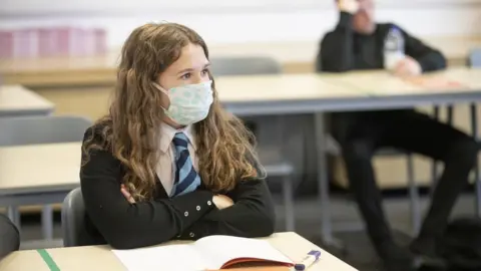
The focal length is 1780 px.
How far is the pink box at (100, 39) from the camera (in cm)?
969.6
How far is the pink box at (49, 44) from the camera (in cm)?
952.7
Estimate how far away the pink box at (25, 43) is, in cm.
948.9
